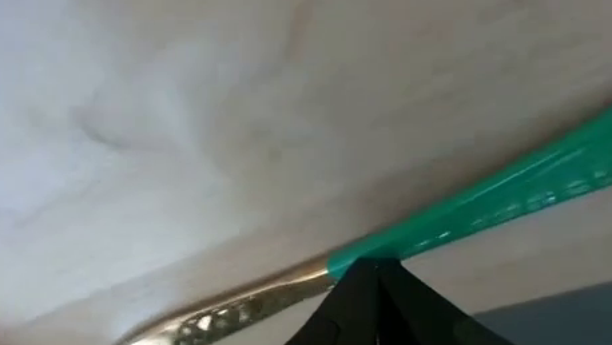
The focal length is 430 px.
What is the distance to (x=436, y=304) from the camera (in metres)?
0.075

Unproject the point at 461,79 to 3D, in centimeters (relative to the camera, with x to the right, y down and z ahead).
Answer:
(2.9, -1.7, 8.1)

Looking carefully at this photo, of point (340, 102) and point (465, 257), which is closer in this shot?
point (340, 102)

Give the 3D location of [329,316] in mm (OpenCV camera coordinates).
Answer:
(4, 24, 70)

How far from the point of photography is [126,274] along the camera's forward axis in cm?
13.0

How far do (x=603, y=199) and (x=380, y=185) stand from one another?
52 millimetres

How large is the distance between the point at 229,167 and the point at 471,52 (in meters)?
0.056

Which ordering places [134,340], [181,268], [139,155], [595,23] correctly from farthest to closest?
1. [134,340]
2. [181,268]
3. [139,155]
4. [595,23]

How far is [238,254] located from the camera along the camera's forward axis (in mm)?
121

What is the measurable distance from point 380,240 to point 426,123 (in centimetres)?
3.6

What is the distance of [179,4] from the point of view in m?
0.074

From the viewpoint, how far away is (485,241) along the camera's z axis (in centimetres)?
10.9

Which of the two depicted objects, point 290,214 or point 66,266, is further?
point 66,266

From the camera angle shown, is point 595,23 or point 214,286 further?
point 214,286

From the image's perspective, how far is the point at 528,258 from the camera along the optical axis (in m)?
0.113

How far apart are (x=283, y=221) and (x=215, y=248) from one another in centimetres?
2.3

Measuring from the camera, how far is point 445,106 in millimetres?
85

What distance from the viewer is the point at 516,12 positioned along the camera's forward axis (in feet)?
0.235

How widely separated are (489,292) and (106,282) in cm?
11.7

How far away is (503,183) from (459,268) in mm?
34

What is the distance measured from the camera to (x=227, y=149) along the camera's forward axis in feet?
0.312

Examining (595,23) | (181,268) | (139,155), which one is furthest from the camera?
(181,268)

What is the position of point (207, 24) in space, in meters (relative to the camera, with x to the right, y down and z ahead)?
(-0.017, -0.025, 0.076)
